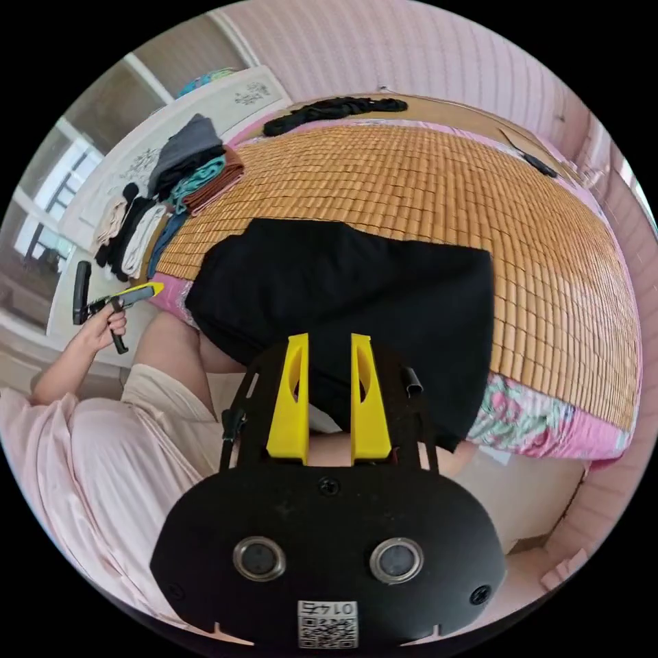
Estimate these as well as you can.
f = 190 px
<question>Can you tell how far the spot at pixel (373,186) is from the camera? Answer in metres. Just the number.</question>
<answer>0.310</answer>
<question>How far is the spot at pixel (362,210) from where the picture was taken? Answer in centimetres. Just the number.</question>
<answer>29.5</answer>
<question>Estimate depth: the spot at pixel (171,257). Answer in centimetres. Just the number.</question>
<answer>43.2</answer>
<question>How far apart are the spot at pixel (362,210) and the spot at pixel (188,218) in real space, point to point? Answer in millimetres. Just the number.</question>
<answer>591</answer>
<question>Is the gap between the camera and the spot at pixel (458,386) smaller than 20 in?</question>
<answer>yes</answer>
